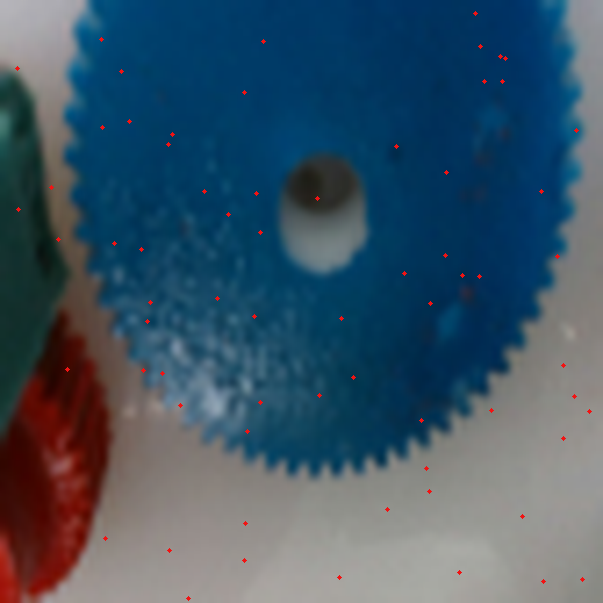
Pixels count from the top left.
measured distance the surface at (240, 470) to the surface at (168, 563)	10.2 centimetres.
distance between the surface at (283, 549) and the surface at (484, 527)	13.6 centimetres.
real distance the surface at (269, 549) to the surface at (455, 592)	13.7 centimetres.
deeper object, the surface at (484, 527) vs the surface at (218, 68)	The surface at (484, 527).
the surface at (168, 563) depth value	35.8 centimetres.
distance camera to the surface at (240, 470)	33.2 centimetres.
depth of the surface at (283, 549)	34.9 centimetres.
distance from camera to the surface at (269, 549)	35.0 centimetres.
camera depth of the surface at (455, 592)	35.1 centimetres.
